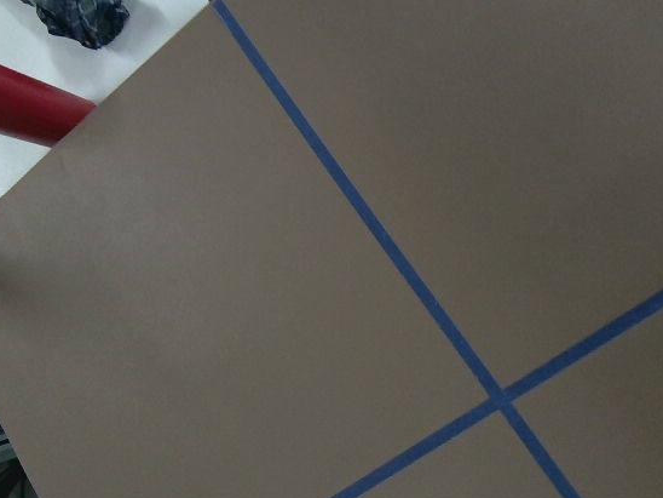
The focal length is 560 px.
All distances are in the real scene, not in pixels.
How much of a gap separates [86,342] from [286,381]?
0.193 metres

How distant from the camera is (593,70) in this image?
0.387 meters

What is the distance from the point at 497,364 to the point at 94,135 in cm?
39.5

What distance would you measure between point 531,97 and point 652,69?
78 millimetres

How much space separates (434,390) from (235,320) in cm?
16.9

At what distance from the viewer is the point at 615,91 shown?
382 mm

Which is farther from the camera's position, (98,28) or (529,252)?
(98,28)

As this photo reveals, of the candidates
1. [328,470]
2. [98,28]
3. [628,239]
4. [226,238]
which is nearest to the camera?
[628,239]

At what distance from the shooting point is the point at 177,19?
0.594 metres

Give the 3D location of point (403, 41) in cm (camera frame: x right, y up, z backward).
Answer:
(5.5, 15.7, -42.9)

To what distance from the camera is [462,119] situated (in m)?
0.412

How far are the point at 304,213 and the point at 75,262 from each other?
0.223 m

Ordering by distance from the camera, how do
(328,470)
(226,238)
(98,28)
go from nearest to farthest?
(328,470), (226,238), (98,28)

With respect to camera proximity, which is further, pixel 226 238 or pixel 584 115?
pixel 226 238

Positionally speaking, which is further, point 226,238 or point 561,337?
point 226,238

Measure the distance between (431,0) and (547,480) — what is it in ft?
1.167

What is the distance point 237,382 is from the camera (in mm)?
458

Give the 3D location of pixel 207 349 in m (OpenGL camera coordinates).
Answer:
(-0.103, -0.084, -0.468)

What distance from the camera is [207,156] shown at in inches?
18.70

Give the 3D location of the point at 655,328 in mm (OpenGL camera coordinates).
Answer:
(214, -53, -369)

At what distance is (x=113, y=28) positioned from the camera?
1.979 feet

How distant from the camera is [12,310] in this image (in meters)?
0.530

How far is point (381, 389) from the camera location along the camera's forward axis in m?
0.422
